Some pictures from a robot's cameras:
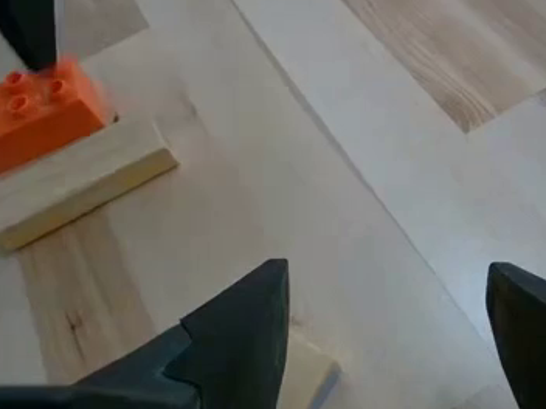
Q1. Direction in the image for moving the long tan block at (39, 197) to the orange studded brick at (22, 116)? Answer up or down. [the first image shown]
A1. Up.

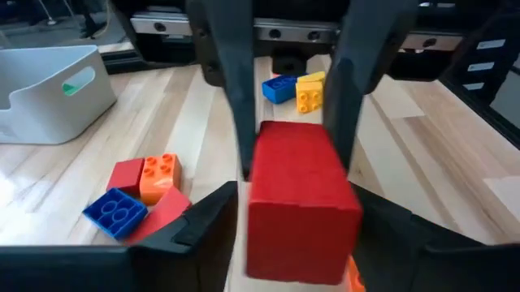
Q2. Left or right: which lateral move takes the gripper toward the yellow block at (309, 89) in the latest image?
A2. Right.

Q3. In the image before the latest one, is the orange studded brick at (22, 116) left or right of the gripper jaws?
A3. Left.

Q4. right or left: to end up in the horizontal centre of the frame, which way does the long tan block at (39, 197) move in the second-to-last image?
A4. Right.

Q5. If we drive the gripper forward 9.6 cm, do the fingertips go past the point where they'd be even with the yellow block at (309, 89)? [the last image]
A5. Nope.

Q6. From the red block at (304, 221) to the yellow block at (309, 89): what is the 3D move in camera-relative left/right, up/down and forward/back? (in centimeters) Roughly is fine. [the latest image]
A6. 5 cm to the right, 9 cm up, 25 cm forward.

